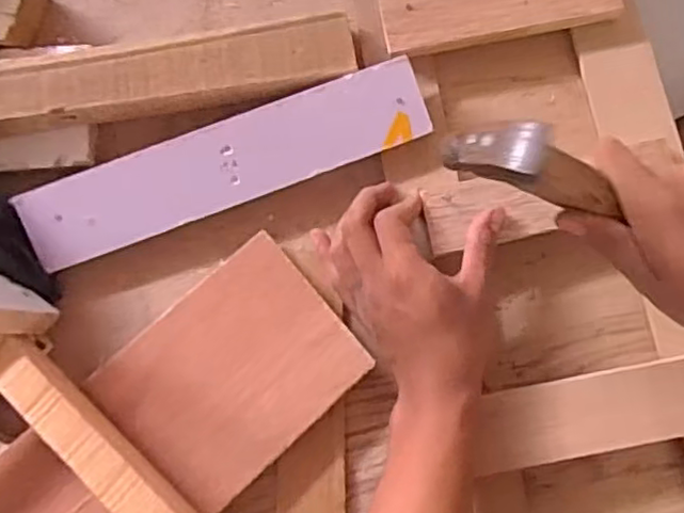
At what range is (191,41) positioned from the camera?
50.8cm

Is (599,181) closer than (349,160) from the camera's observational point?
Yes

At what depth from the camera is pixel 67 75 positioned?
1.684 feet

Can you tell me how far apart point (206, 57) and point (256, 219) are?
0.129 m

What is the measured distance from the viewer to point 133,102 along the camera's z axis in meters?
0.508

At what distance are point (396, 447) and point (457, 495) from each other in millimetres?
49

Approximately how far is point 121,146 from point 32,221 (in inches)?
3.32

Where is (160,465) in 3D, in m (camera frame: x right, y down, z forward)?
(-0.120, 0.138, 0.513)

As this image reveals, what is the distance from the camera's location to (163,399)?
1.704 feet

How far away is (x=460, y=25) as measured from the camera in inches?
19.88

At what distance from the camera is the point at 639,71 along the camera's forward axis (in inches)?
19.52

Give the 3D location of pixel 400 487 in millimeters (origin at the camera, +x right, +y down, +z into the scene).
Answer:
(37, 131, 416)

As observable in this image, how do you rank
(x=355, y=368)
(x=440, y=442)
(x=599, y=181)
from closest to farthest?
(x=599, y=181)
(x=440, y=442)
(x=355, y=368)

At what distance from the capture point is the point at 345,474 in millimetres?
511

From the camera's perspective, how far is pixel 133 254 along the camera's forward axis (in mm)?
548

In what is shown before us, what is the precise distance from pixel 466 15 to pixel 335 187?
171 millimetres

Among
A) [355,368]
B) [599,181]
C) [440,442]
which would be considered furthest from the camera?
[355,368]

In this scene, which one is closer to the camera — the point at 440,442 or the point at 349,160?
the point at 440,442

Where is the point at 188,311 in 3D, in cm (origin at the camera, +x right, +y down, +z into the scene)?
(-10.9, 3.6, 52.4)

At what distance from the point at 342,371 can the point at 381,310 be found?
61 millimetres

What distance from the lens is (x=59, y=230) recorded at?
1.747ft

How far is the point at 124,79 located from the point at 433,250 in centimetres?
26.0

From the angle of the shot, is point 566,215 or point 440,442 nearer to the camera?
point 566,215
